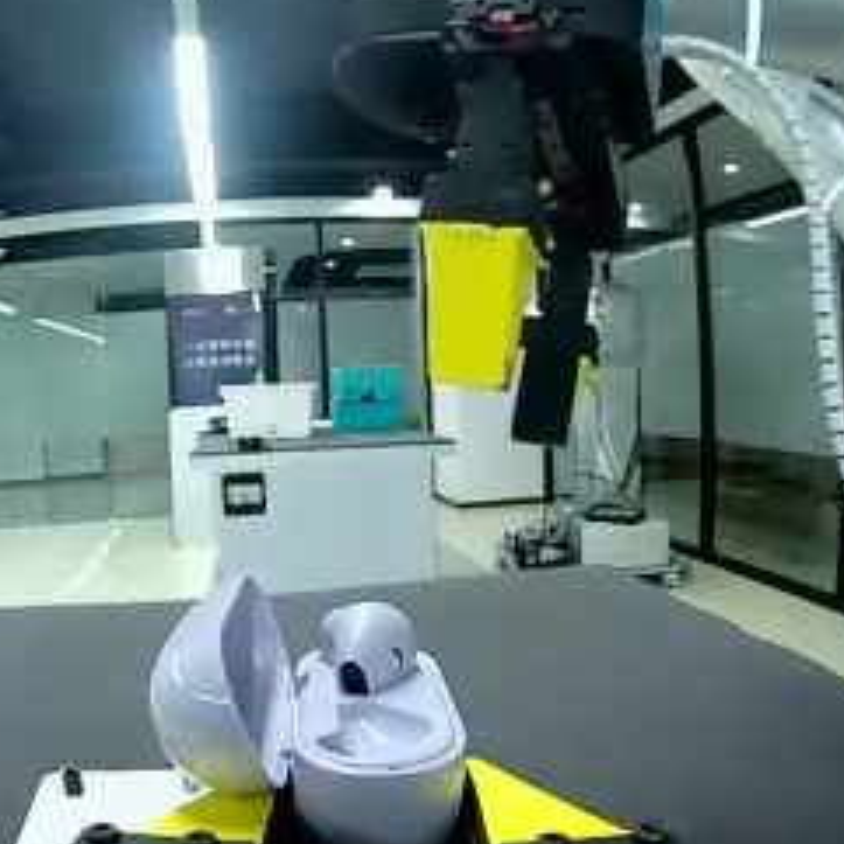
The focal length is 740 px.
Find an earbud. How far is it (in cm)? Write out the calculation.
Pixel: (369, 646)
Endpoints: (320, 649), (414, 649)
Size in pixels = 414 − 320 = 94 px
Real size ≈ 1.5 cm
Depth = focal length × real size ÷ size in pixels = 740 × 1.5 ÷ 94 = 11.8 cm
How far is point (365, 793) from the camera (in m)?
0.094
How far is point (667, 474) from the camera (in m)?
3.641
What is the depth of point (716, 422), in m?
3.252
